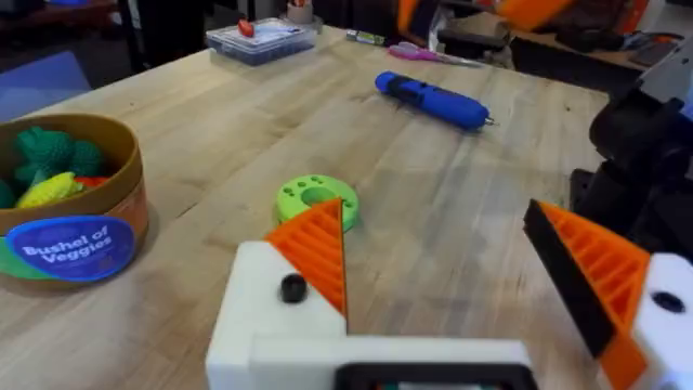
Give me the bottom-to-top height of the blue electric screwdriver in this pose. It stands 3.9 centimeters high.
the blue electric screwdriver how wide Something like 4.3 centimeters.
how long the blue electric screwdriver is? Approximately 21.2 centimeters.
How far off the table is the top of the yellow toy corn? It reaches 10.8 centimeters.
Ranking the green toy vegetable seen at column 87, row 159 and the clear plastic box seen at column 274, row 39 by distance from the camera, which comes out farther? The clear plastic box sits farther back.
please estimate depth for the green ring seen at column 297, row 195 42.2 centimeters or so.
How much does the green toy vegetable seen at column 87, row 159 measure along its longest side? It's 3.2 centimeters long.
